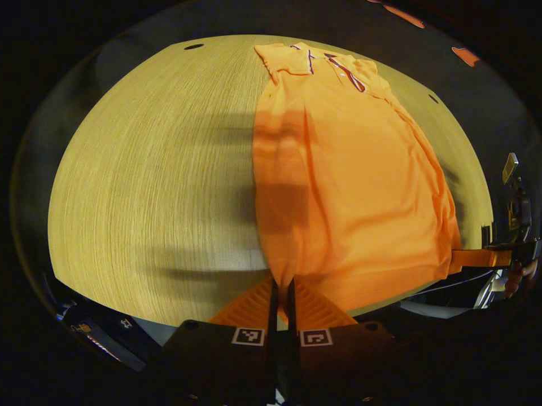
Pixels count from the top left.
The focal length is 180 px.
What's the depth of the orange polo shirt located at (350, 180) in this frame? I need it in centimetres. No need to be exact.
18 cm
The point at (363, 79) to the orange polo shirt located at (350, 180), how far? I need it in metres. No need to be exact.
0.29 m
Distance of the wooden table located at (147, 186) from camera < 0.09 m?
no
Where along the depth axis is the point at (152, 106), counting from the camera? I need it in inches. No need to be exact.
7 in
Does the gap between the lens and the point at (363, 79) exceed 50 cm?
no
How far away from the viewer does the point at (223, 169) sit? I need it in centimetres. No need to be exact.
17 cm
